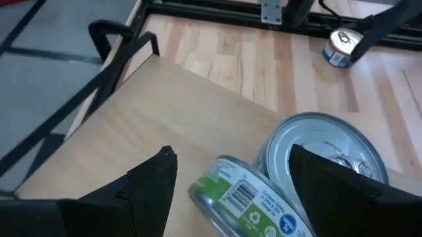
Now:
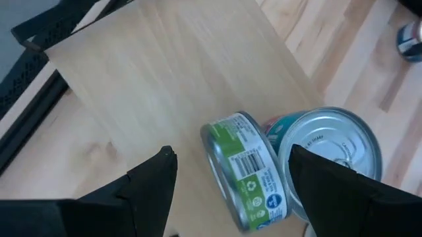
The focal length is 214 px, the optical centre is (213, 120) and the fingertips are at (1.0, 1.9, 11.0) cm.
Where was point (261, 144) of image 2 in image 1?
[245, 171]
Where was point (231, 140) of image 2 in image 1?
[216, 183]
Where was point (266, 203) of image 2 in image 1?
[281, 229]
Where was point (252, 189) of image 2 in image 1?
[258, 220]
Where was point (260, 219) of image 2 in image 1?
out of view
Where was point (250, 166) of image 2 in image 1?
[243, 197]
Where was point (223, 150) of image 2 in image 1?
[214, 198]
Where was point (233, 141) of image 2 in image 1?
[217, 183]
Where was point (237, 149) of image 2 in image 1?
[225, 188]
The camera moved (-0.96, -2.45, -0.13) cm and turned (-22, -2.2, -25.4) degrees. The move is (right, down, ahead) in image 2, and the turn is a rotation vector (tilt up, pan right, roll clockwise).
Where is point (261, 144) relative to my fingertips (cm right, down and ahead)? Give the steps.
Match in image 1: (245, 171)
Lens distortion: small
With the camera's turn undone = (245, 171) rotated by (22, 2.2, 25.4) degrees = (246, 101)
Disparity in y = 101 − 144 = -43 px
Pixels from centre = 101 − 120 = -19 px
Depth = (focal length × move down − pixels from centre × move ahead) ÷ disparity = (214 × (-2.45) − (-19) × (-0.13)) ÷ (-43) = (-524.3 − 2.47) ÷ (-43) = -526.77 ÷ (-43) = 12.3 cm
Right of the camera = (x − centre x) × depth ÷ focal length = (261 − 213) × 12.3 ÷ 214 = 2.8 cm
Down from the camera = (y − centre y) × depth ÷ focal length = (144 − 120) × 12.3 ÷ 214 = 1.4 cm
From the fingertips = (right, down, depth) − fingertips = (2.8, 1.4, 12.3) − (1.0, 1.9, 11.0) = (1.8, -0.5, 1.3) cm
Is that point where the fingertips would close? maybe
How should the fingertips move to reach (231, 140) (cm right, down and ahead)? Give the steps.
Match in image 1: (216, 183)
Lens distortion: small
With the camera's turn undone = (216, 183) rotated by (22, 2.2, 25.4) degrees = (215, 99)
Disparity in y = 99 − 140 = -41 px
Pixels from centre = 99 − 120 = -21 px
Depth = (focal length × move down − pixels from centre × move ahead) ÷ disparity = (214 × (-2.45) − (-21) × (-0.13)) ÷ (-41) = (-524.3 − 2.73) ÷ (-41) = -527.03 ÷ (-41) = 12.9 cm
Right of the camera = (x − centre x) × depth ÷ focal length = (231 − 213) × 12.9 ÷ 214 = 1.1 cm
Down from the camera = (y − centre y) × depth ÷ focal length = (140 − 120) × 12.9 ÷ 214 = 1.2 cm
From the fingertips = (right, down, depth) − fingertips = (1.1, 1.2, 12.9) − (1.0, 1.9, 11.0) = (0.1, -0.7, 1.9) cm
Is that point where the fingertips would close? no
